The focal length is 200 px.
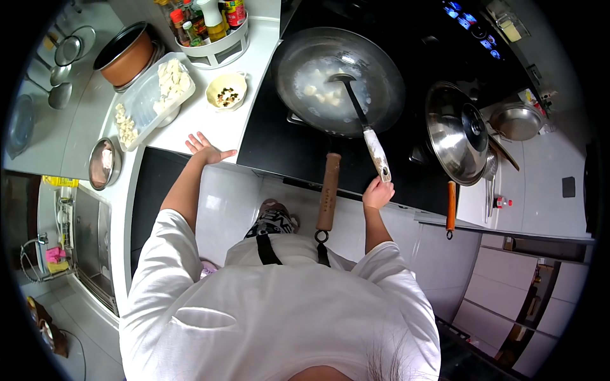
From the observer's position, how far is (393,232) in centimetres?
145.7

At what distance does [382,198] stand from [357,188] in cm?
8.5

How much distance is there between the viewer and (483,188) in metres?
0.688

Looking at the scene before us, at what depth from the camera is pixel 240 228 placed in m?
1.281

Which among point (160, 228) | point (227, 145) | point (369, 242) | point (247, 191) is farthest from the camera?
point (247, 191)

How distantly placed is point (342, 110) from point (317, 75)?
12.7 centimetres

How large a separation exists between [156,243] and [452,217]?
0.685 metres

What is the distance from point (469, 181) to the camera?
488mm

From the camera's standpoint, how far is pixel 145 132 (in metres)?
0.409

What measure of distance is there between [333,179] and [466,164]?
516 mm

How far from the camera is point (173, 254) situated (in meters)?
0.221

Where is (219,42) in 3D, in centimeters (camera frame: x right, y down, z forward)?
(-26.0, -46.5, 45.1)

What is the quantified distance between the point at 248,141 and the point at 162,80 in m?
0.352

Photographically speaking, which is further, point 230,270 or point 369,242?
point 369,242

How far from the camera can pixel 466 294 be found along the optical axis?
4.524 feet

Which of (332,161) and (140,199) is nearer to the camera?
(332,161)

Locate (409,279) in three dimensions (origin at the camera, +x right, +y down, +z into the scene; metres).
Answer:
(0.192, 0.162, 0.281)

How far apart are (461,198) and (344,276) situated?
2.502 ft

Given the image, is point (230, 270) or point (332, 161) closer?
point (230, 270)

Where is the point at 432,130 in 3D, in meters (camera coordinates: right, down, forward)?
(0.386, -0.171, 0.463)

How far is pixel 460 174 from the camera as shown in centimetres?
50.0

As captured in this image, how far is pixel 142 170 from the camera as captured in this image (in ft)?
1.908

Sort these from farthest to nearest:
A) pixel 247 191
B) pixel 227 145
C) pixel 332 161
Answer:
pixel 247 191
pixel 227 145
pixel 332 161
